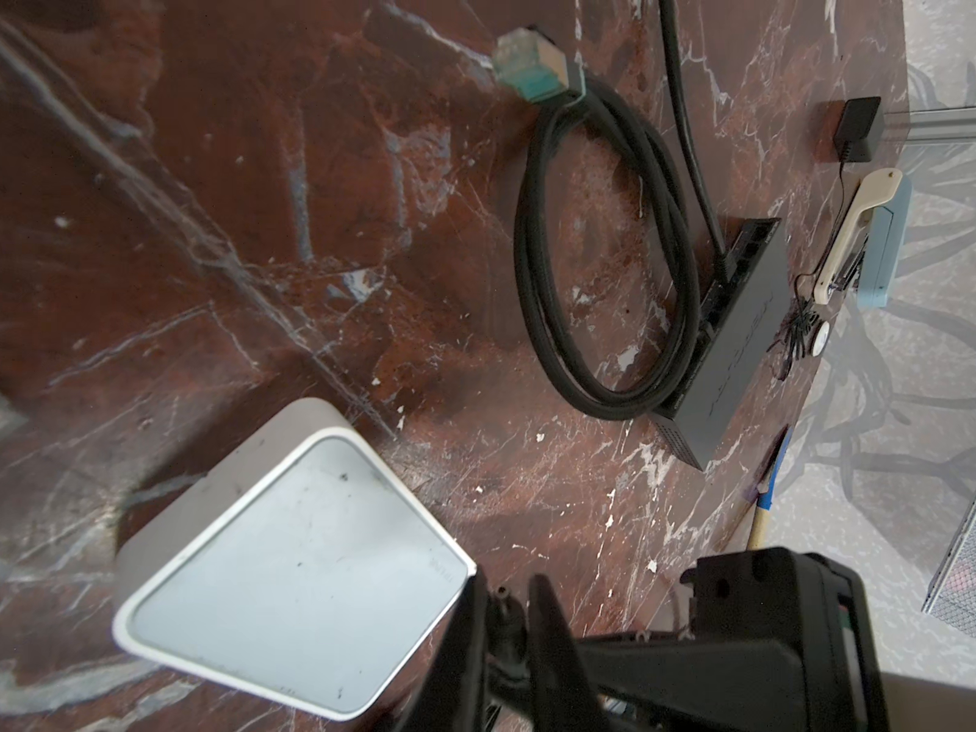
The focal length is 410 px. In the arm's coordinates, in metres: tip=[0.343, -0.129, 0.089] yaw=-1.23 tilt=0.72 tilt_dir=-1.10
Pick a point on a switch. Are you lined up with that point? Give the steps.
Switch: at (297, 571)
Going straight down, the gripper lands at: (504, 602)
Gap right in the picture ≈ -0.030 m
Gap up in the picture ≈ -0.016 m (measured parallel to the ground, though from here the point appears above the landing spot)
Picture right, in the arm's axes = (cos(yaw), sin(yaw)) = (cos(-1.23), sin(-1.23)) = (0.334, -0.942)
Picture up, in the arm's axes = (-sin(yaw), cos(yaw)) = (0.942, 0.334)
Move = gap right × picture right + gap up × picture up = -0.030 × (0.334, -0.942) + (-0.016) × (0.942, 0.334) = (-0.025, 0.023) m
Goal = tip + move = (0.343, -0.129) + (-0.025, 0.023) = (0.318, -0.106) m
Distance to move = √((-0.025)² + 0.023²) = 0.034 m
Lined up (within 0.02 m)? 0.034 ≥ 0.02, so no
